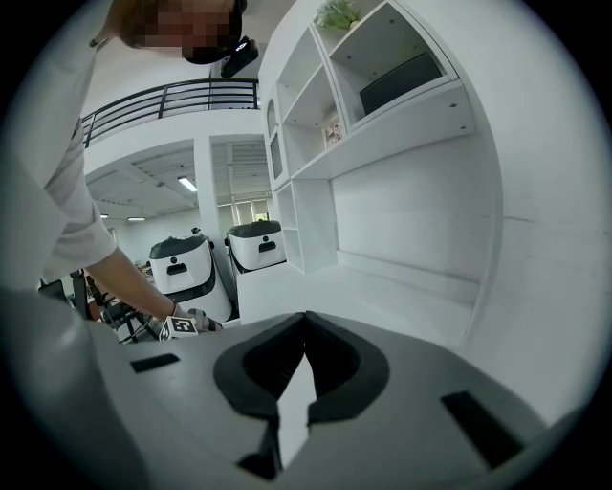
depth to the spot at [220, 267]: 65 inches
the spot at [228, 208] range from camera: 194 inches
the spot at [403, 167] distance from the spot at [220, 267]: 77 inches
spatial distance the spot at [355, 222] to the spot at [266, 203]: 207 inches
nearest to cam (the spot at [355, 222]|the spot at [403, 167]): the spot at [403, 167]
